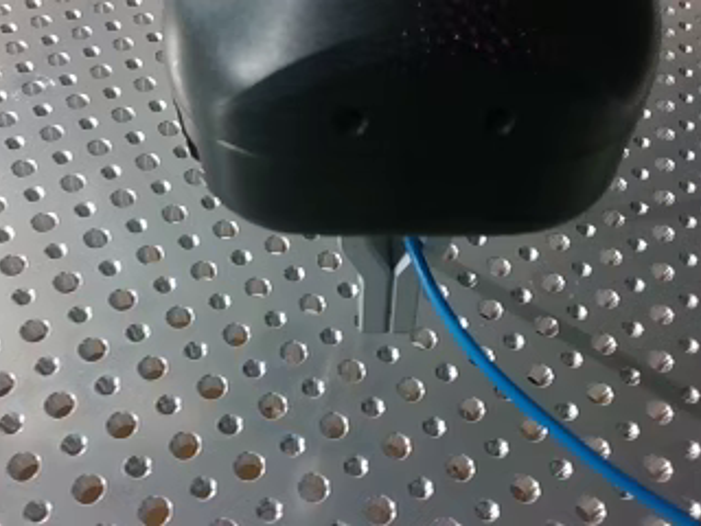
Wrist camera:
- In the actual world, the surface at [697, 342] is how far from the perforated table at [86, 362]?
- 209 mm.
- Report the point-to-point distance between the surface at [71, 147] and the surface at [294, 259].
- 100 mm.
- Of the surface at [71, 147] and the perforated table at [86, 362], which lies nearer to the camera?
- The perforated table at [86, 362].
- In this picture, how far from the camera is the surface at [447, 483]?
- 199 mm.
